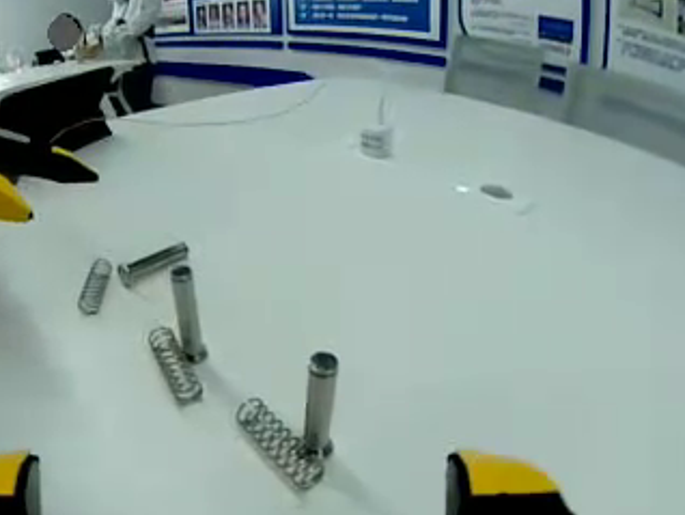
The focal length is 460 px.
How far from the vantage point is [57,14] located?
3.19m

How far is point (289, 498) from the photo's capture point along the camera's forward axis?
0.577 feet

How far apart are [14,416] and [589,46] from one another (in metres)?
2.20

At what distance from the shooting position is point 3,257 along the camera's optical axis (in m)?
0.32

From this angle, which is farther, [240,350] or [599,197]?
[599,197]

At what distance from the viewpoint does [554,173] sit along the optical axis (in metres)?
0.59

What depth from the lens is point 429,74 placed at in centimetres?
224.4

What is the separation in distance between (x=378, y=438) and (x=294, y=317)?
0.10 m

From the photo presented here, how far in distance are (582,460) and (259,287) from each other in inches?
9.31

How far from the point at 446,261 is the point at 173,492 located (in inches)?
10.47

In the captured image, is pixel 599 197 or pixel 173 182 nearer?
pixel 173 182

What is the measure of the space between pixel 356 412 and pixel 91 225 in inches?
12.33

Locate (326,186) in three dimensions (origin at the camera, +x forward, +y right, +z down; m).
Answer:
(0.486, -0.016, -0.076)

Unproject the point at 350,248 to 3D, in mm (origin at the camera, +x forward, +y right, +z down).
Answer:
(370, 6, -7)

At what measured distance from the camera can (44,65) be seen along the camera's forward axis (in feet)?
7.91

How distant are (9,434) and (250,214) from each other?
0.949ft

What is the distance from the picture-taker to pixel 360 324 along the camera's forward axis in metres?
0.29

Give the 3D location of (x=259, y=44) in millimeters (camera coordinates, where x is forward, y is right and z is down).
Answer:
(2899, -529, -1497)

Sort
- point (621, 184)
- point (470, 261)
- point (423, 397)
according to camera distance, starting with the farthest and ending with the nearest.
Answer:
point (621, 184) > point (470, 261) > point (423, 397)

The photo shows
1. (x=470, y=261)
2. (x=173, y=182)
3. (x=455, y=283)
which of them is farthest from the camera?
(x=173, y=182)

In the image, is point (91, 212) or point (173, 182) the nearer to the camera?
point (91, 212)

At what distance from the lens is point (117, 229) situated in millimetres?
377

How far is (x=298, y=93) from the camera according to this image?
977 mm
